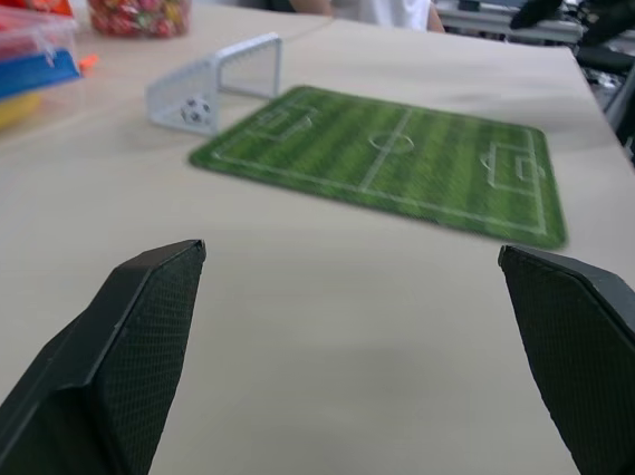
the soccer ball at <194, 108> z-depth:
31.0 centimeters.
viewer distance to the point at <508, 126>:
37.5 centimeters.
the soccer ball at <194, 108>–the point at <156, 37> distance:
33.6 centimeters.
